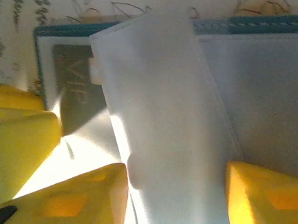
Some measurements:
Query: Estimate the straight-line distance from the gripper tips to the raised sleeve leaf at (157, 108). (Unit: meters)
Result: 0.025 meters.
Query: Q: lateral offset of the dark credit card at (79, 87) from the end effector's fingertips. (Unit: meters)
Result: Best guess: 0.044 meters to the left.
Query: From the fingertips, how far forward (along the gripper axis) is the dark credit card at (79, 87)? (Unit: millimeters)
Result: 38 millimeters ahead.
